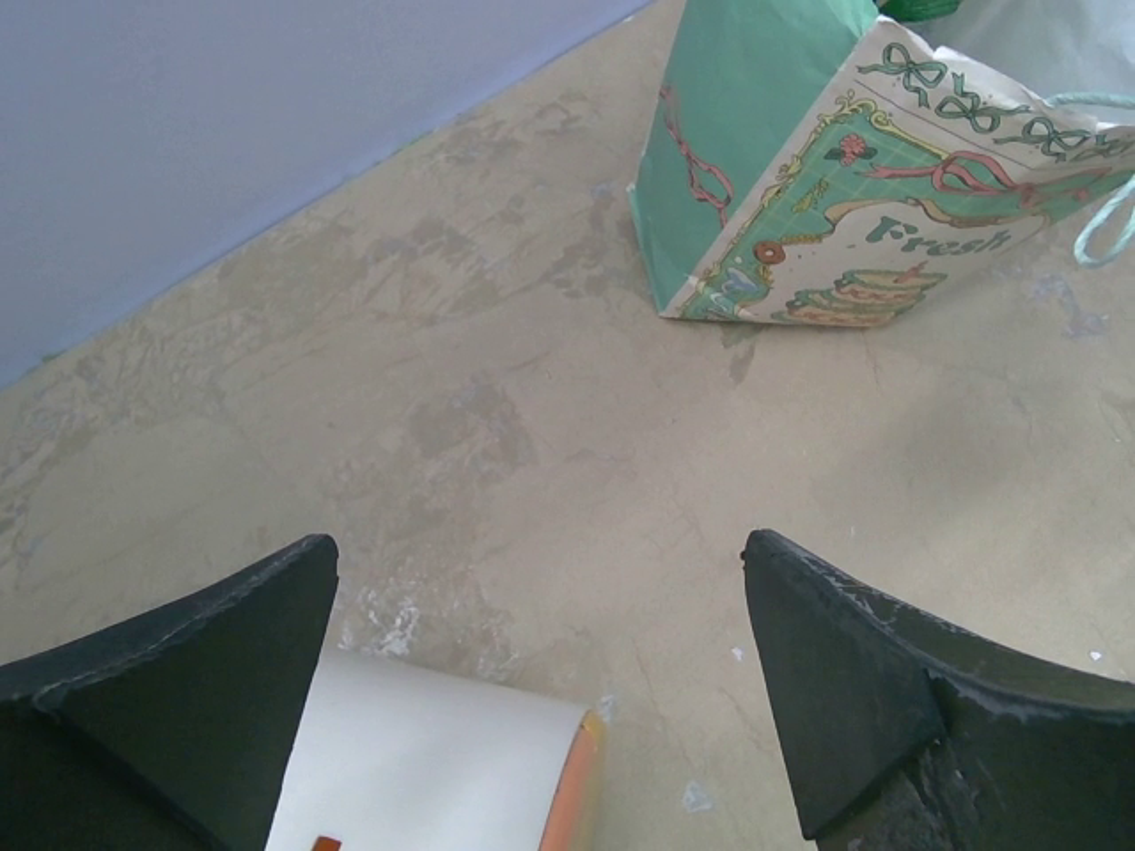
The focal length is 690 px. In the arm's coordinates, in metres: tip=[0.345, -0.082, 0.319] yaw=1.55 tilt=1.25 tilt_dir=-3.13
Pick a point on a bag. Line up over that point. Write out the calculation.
Bag: at (837, 167)
Spot straight below the gripper: (600, 672)
Error right in the image ≈ 0.127 m
Error up in the image ≈ 0.213 m
Image right, in the arm's axes = (cos(yaw), sin(yaw)) = (cos(1.55), sin(1.55)) = (0.021, 1.000)
Image up, in the arm's axes = (-sin(yaw), cos(yaw)) = (-1.000, 0.021)
Move = error right × image right + error up × image up = 0.127 × (0.021, 1.000) + 0.213 × (-1.000, 0.021) = (-0.210, 0.131) m
Target = tip + move = (0.345, -0.082) + (-0.210, 0.131) = (0.135, 0.049) m
Distance to move = √((-0.210)² + 0.131²) = 0.248 m
Lined up to begin with (within 0.02 m)? 0.248 ≥ 0.02, so no
